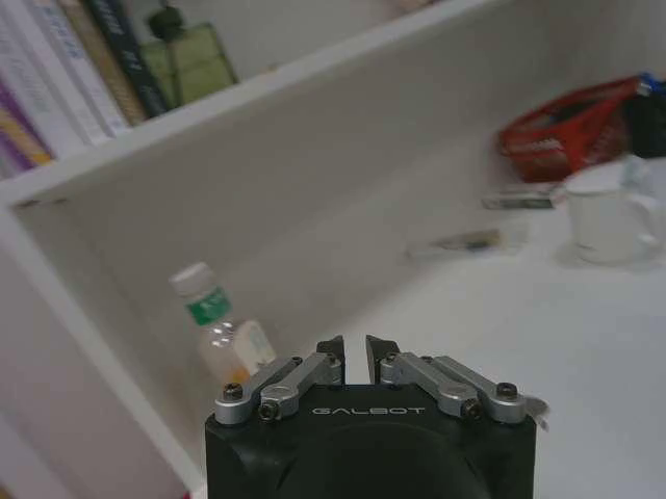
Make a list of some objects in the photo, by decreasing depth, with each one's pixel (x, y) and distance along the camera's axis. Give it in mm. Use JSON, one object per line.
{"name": "small white box", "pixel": [537, 195], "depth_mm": 693}
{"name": "red bag", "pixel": [581, 129], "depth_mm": 680}
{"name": "clear plastic packet", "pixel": [506, 238], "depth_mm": 644}
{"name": "white mug", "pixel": [616, 217], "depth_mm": 448}
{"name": "clear plastic bottle", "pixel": [208, 305], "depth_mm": 424}
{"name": "book", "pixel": [109, 16], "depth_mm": 383}
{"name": "book", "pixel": [93, 41], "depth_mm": 380}
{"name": "book", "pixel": [52, 20], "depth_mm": 366}
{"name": "book", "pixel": [19, 73], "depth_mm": 365}
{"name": "book", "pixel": [28, 30], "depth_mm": 361}

